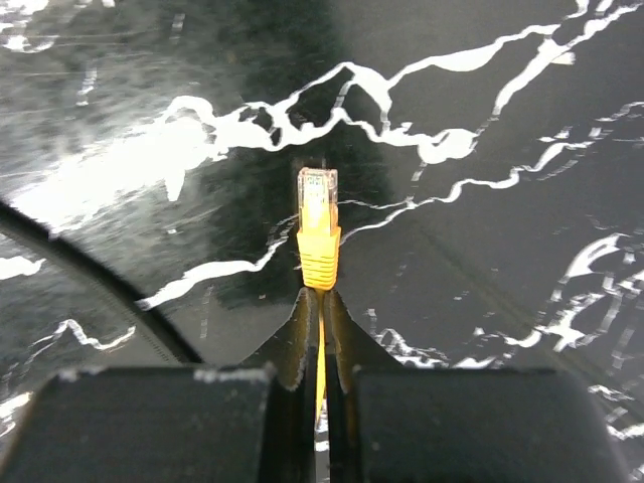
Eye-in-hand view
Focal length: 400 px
1. Tell me how far into the scene pixel (56, 273) sits, measured from the camera. (Unit: cm) Tell me briefly.
Looks like 13.3 centimetres.
2. Is it the case that pixel (308, 189) lies farther from the camera than pixel (623, 437)? Answer yes or no.
No.
3. Camera distance of pixel (620, 179)? (Unit: cm) Tell me briefly.
15.8 centimetres or so.
4. Give me the direct distance from pixel (623, 437) to pixel (455, 174). (Unit: cm) Tell me briefly.
About 19.8 centimetres.
5. Distance of pixel (417, 69) from the lens? (Unit: cm) Tell me briefly.
Maybe 12.8 centimetres.
6. Given 40 centimetres, is pixel (455, 174) nearer the camera than that? Answer yes or no.
Yes.
7. How much is the distance from pixel (620, 179) to pixel (217, 325)? (Unit: cm) Tell me briefly.
Looks like 17.1 centimetres.
8. Work out how far pixel (217, 325) is from the camera's viewpoint. (Unit: cm) Answer in a sentence.
Its depth is about 15.1 centimetres.
